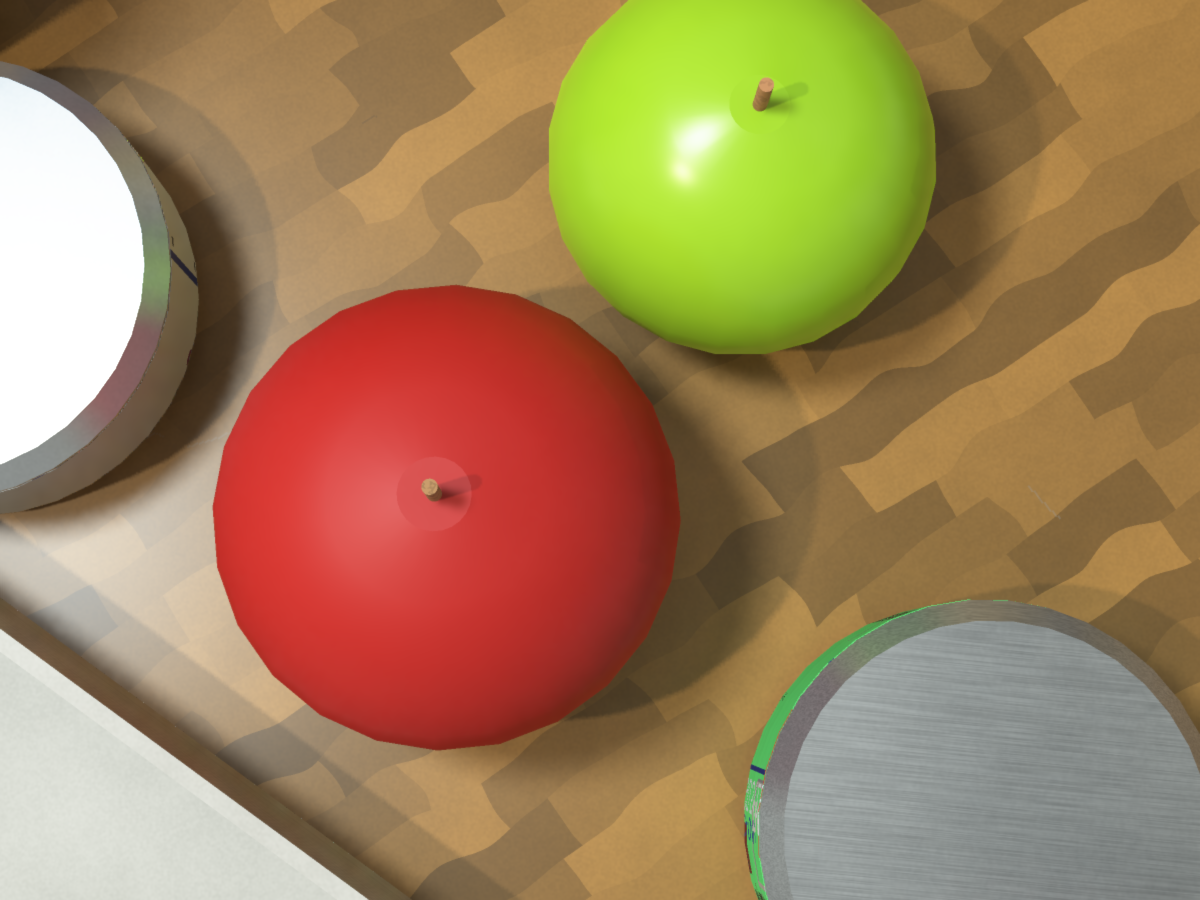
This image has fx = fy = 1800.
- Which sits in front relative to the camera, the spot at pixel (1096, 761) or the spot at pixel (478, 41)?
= spot at pixel (1096, 761)
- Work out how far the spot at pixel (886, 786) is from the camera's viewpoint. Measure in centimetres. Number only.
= 32.3
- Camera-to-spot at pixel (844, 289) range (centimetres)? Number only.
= 32.0
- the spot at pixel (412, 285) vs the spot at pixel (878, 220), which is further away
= spot at pixel (412, 285)
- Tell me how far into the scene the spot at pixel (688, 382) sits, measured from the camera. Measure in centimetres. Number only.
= 36.7
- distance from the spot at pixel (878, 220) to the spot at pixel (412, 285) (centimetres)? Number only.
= 10.3
